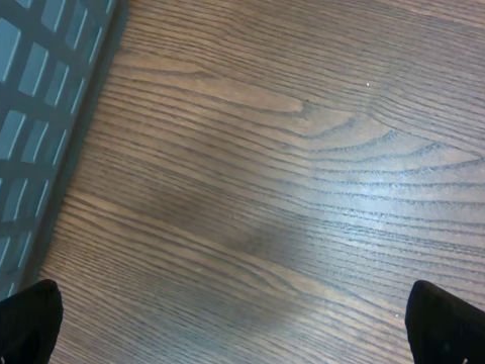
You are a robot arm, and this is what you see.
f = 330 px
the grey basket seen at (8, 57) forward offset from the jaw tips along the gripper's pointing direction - 0.09 m.
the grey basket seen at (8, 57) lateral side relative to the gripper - Left.
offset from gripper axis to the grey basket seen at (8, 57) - Left by 0.10 m, then up by 0.06 m.
